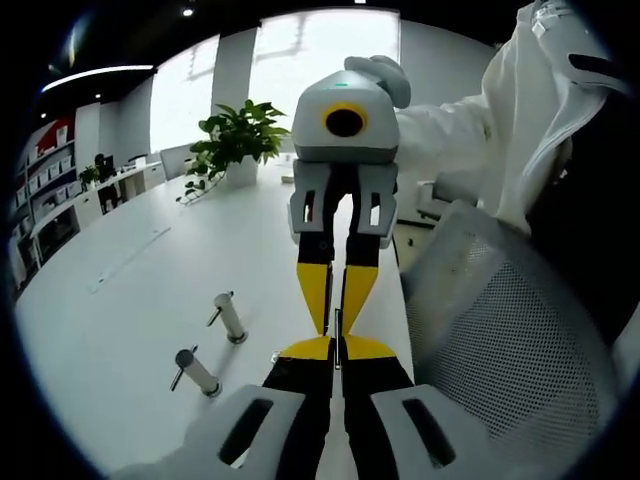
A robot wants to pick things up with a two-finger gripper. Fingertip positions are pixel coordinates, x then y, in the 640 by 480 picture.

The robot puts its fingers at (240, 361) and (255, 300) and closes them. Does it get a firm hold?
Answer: No

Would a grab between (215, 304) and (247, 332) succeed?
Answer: Yes

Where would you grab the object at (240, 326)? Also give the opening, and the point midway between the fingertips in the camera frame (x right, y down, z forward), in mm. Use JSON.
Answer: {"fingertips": [[209, 309], [248, 333]], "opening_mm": 63, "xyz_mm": [-119, 86, 202]}

